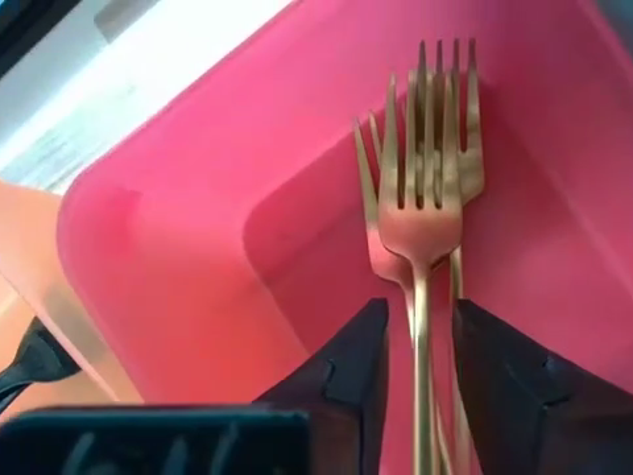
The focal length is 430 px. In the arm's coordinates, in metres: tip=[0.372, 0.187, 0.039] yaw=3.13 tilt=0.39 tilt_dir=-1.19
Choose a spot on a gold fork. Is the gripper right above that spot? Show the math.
Gold fork: at (417, 198)
Spot straight below the gripper: (424, 308)
Gap right in the picture ≈ -0.002 m
Gap up in the picture ≈ 0.032 m
Picture right, in the arm's axes = (cos(yaw), sin(yaw)) = (cos(3.13), sin(3.13)) = (-1.000, 0.012)
Picture up, in the arm's axes = (-sin(yaw), cos(yaw)) = (-0.012, -1.000)
Move = gap right · picture right + gap up · picture up = -0.002 · (-1.000, 0.012) + 0.032 · (-0.012, -1.000) = (0.002, -0.032) m
Goal = tip + move = (0.372, 0.187) + (0.002, -0.032) = (0.374, 0.155) m
Distance to move = √(0.002² + (-0.032)²) = 0.032 m
Lined up (within 0.02 m)? 0.032 ≥ 0.02, so no
